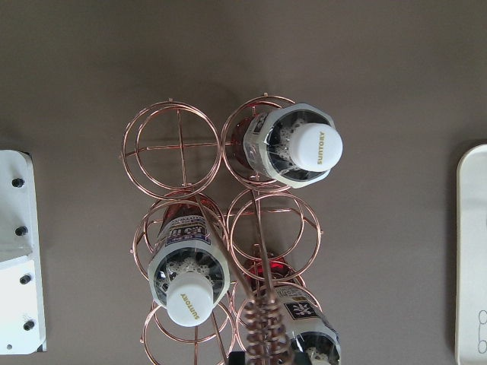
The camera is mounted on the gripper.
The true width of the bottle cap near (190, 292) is 1.1 inches.
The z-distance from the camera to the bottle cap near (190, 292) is 8.8 inches.
